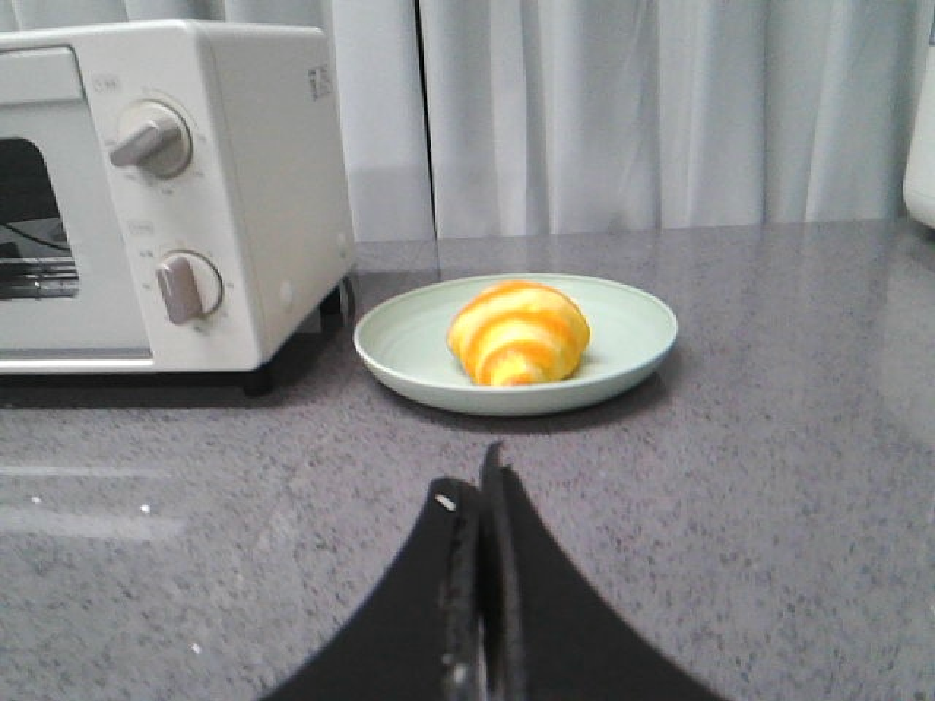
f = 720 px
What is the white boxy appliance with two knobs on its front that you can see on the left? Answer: A toaster oven
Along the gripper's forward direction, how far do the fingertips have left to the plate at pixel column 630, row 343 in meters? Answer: 0.321 m.
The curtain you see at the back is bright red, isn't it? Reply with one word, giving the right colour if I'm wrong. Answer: White
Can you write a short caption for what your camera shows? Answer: A yellow and orange croissant-shaped item sits on a pale green plate on a speckled countertop.
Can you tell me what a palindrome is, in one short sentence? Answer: A palindrome is a word or phrase that reads the same forwards and backwards.
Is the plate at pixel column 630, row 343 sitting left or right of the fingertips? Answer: Right.
